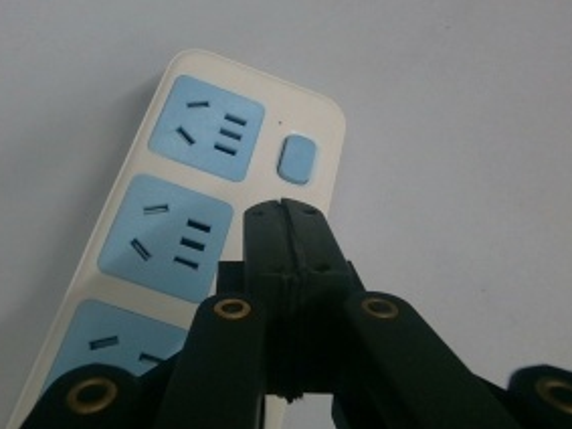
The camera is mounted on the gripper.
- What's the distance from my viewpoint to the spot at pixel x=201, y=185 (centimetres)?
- 14.2 centimetres
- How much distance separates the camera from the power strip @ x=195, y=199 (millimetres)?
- 140 millimetres
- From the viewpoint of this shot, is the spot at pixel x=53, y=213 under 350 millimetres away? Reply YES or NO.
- YES
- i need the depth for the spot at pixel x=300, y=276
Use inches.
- 3.2 inches
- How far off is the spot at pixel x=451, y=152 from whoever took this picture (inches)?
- 8.6 inches
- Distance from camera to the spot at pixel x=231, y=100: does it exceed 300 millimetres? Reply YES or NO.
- NO
